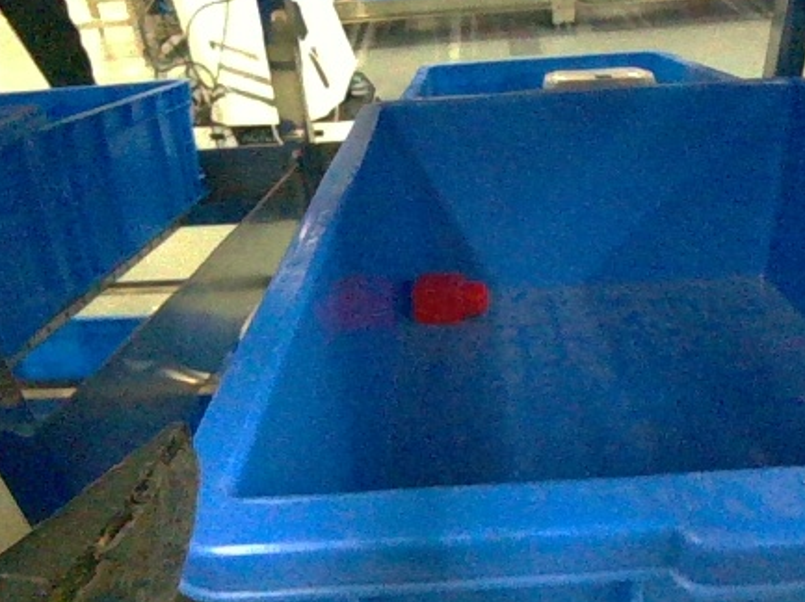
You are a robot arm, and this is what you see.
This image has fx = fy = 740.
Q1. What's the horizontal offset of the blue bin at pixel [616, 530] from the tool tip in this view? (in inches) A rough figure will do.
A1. 1 inch to the right

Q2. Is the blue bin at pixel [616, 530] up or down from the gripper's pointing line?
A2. down

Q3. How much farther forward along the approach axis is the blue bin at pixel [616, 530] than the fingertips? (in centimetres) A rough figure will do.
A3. 4 centimetres

